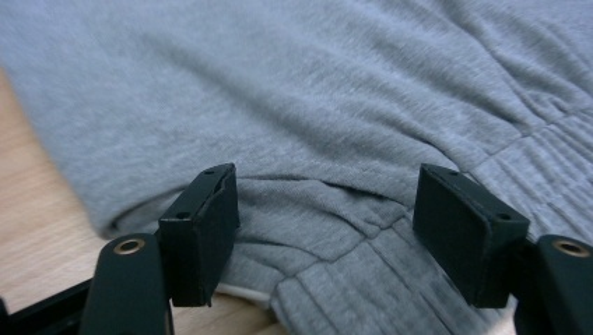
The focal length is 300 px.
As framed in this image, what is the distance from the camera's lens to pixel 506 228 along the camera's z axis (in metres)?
0.06

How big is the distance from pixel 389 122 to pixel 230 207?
0.233 feet

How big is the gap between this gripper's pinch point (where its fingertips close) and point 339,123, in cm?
2.5

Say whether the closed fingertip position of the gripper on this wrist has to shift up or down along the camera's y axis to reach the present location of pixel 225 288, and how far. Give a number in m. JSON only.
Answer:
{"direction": "down", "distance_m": 0.029}

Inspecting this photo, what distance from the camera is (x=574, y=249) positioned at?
61 mm

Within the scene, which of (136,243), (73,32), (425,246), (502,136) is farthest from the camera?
(73,32)

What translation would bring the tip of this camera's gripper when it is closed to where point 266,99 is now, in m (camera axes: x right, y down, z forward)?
(-0.022, -0.035, 0.010)

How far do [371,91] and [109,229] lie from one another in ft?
0.37

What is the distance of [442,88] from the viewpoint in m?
0.14

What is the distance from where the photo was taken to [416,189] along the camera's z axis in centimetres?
10.1

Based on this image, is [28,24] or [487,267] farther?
[28,24]

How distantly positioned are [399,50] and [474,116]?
0.05 meters

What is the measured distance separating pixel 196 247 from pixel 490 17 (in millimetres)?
199

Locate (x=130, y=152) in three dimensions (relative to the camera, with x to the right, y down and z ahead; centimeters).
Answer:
(-5.9, -0.5, 10.8)

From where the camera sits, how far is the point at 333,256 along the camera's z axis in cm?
9.1

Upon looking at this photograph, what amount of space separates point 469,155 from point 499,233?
0.06 metres

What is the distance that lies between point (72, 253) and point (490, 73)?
0.20 metres

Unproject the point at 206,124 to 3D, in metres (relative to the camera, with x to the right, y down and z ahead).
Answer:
(-0.035, -0.017, 0.119)

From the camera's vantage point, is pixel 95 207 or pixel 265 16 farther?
pixel 265 16

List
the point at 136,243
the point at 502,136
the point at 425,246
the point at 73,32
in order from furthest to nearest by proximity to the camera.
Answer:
the point at 73,32 > the point at 502,136 > the point at 425,246 > the point at 136,243

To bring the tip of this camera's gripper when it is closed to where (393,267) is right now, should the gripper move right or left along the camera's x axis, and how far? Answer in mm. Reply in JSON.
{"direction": "right", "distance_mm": 19}

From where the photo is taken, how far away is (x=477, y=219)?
69mm

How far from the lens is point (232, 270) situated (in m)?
0.09

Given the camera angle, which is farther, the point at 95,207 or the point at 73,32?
the point at 73,32

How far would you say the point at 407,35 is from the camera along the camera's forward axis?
0.16 meters

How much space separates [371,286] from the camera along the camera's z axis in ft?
0.28

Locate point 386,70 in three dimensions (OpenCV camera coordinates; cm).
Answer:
(4.3, -4.7, 14.5)
